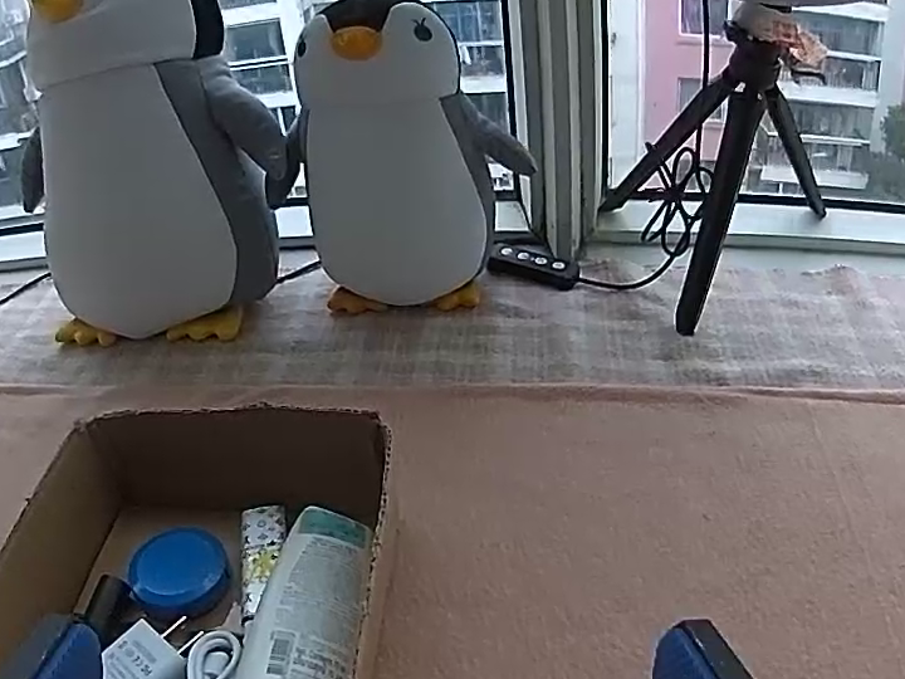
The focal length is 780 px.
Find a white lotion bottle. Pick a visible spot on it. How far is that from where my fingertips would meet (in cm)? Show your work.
Where the fingertips would meet: pixel (380, 627), depth ≈ 12.9 cm
White lotion bottle: pixel (297, 667), depth ≈ 28.0 cm
Ahead = object depth - fingertip depth = 28.0 - 12.9 = 15.1 cm
Right of the fingertips ≈ -3.0 cm
Down from the fingertips ≈ 5.8 cm
Distance = √(ahead² + right² + down²) = √(15.1² + (-3.0)² + 5.8²) = 16.5 cm
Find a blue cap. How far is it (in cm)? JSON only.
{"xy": [179, 575], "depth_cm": 34.9}
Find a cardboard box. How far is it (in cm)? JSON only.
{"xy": [122, 479], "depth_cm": 40.2}
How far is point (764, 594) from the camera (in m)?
0.32
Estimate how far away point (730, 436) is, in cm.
39.7
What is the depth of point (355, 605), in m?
0.32
